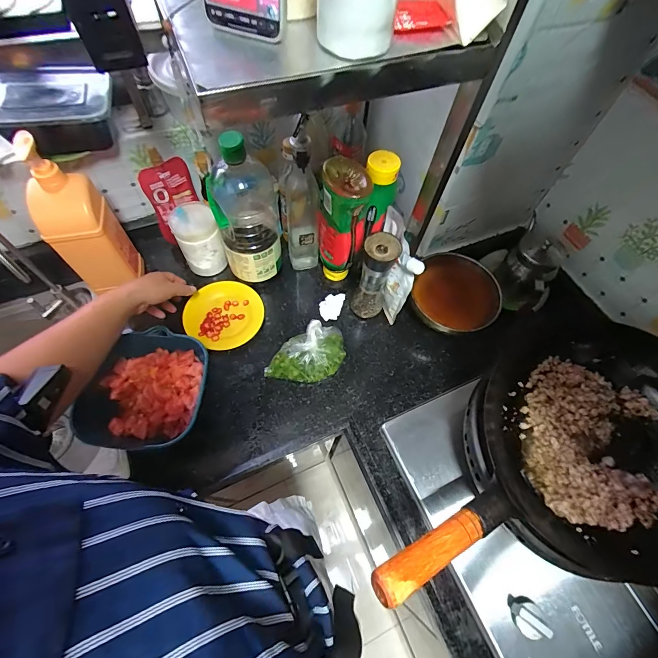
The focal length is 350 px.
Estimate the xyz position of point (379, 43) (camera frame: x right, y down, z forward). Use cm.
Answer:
(4.1, -23.6, 28.7)

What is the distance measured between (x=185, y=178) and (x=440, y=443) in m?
0.656

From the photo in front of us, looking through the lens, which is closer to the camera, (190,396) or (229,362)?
(190,396)

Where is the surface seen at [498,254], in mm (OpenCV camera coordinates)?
(369, -163, 755)

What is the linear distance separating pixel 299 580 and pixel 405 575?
0.109 meters

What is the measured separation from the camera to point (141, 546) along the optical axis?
0.723 feet

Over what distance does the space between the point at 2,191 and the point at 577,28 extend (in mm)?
853

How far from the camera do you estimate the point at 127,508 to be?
236mm

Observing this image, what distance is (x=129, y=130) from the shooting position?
23.56 inches

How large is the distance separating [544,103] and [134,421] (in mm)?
767

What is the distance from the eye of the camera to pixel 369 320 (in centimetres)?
69.7

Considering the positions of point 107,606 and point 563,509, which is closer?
point 107,606

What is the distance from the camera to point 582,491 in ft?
1.584

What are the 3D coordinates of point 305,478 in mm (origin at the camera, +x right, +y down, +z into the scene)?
(-88, 550, 1272)

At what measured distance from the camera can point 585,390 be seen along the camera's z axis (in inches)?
21.02

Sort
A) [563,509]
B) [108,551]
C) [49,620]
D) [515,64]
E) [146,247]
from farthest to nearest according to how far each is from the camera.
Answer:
[146,247] > [563,509] > [515,64] > [108,551] > [49,620]

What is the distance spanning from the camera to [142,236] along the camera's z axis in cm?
73.1

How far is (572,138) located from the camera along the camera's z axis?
0.582 metres

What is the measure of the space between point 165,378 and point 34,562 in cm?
38.4

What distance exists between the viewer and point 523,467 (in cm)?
50.5

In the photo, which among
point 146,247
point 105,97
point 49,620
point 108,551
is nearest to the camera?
point 49,620

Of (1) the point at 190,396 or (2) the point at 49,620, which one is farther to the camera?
(1) the point at 190,396

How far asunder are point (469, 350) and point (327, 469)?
80.5cm
